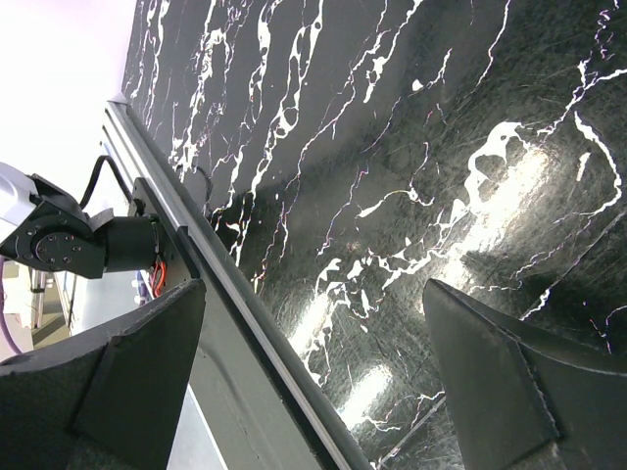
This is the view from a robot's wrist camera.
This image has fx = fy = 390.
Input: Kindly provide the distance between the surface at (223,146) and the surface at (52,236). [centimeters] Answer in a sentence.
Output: They're about 17.9 centimetres apart.
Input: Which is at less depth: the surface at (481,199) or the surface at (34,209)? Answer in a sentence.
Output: That would be the surface at (481,199).
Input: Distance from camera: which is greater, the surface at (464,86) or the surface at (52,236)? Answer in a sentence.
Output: The surface at (52,236) is deeper.
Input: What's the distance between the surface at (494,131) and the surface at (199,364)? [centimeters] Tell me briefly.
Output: 34.4 centimetres
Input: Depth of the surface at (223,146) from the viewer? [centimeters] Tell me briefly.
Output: About 35.0 centimetres.
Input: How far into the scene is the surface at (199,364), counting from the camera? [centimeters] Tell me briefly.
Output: Approximately 39.0 centimetres.
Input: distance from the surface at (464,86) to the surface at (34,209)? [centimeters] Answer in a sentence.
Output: My estimate is 36.1 centimetres.
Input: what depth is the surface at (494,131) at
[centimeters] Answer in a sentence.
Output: The depth is 17.4 centimetres.
